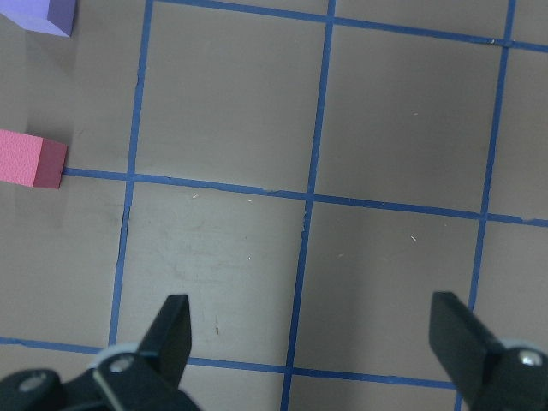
**To get my fingers lined up with the block at (31, 158), which way and how far do I move sideways?**
left 310 mm

**Still short of the block at (31, 158) after the jaws advance 180 mm straight ahead?**
yes

